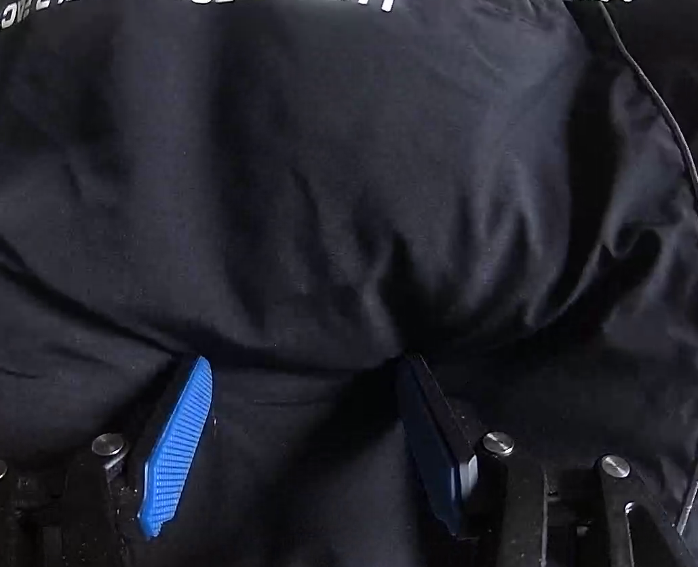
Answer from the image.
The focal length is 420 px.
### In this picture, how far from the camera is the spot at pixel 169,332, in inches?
4.2 in.

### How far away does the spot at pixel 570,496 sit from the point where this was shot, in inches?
2.8 in.

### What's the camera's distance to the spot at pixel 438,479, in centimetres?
8.3 cm.

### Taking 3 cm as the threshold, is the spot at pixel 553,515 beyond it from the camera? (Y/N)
Y.

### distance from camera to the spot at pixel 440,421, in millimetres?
91 mm.

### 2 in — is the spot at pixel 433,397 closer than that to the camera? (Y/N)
N.

